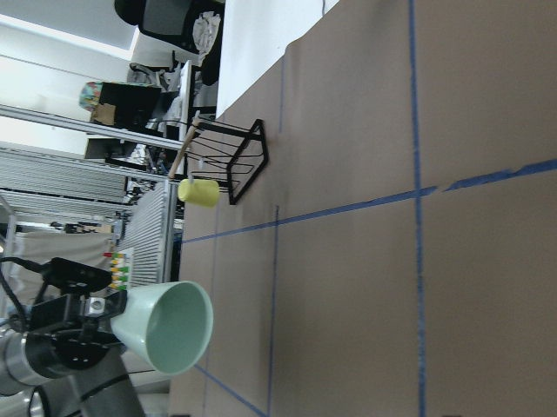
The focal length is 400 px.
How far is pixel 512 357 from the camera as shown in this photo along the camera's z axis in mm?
392

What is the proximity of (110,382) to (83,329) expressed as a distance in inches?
3.78

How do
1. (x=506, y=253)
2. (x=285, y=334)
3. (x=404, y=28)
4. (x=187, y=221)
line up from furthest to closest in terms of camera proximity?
(x=187, y=221)
(x=285, y=334)
(x=404, y=28)
(x=506, y=253)

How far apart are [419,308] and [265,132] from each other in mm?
610

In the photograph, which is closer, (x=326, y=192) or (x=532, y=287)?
(x=532, y=287)

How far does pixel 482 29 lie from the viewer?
467 mm

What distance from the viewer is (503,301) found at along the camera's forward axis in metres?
0.406

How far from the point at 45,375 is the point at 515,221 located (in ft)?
1.852

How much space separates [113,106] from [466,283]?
2289 millimetres

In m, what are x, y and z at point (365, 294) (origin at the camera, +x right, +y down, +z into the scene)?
(0.127, 0.128, 0.593)

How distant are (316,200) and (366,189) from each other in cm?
14.4

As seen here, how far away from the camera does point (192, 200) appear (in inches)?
39.65

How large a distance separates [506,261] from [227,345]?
0.793 meters

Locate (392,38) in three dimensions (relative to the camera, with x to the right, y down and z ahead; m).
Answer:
(0.171, -0.254, 0.606)

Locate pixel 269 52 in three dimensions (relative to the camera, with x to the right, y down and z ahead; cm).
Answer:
(-3.3, -50.1, 130.0)

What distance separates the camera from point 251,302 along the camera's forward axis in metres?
0.948

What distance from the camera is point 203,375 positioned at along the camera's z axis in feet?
3.882

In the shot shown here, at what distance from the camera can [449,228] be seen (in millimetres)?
476

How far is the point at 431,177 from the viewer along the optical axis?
1.672 ft

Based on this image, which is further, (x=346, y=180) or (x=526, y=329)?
(x=346, y=180)

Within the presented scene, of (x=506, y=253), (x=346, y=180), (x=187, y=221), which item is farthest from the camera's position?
(x=187, y=221)

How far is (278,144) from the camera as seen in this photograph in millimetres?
912
